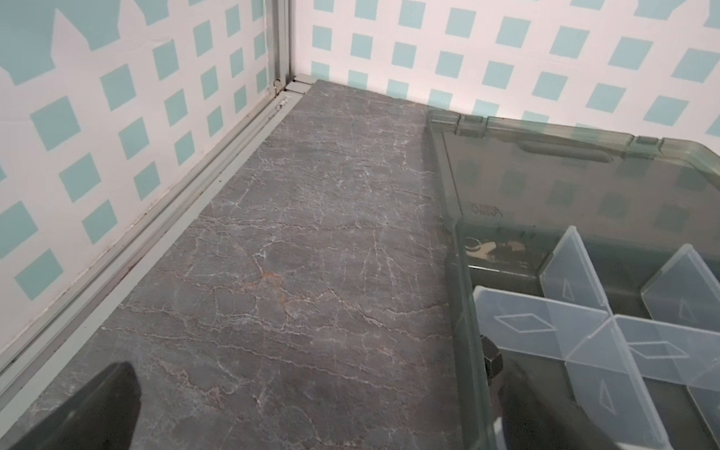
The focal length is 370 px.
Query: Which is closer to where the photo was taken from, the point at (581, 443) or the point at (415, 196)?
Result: the point at (581, 443)
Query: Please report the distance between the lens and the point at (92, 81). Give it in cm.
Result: 25.8 cm
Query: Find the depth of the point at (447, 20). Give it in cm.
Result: 44.7 cm
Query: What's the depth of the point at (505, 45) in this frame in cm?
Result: 44.9 cm
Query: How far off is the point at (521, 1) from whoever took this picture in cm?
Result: 41.6 cm
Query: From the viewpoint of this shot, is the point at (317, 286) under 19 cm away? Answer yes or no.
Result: no
